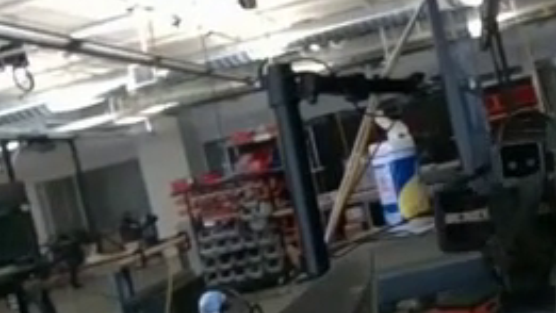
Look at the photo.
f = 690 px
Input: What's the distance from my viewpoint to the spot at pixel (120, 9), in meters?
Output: 4.904 m
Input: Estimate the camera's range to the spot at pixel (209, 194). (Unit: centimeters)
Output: 471.2 cm
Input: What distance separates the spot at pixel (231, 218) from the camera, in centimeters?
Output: 460.8 cm
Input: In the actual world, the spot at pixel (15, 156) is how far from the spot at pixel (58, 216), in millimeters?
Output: 505 mm
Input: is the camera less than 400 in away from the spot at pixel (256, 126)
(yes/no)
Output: Yes
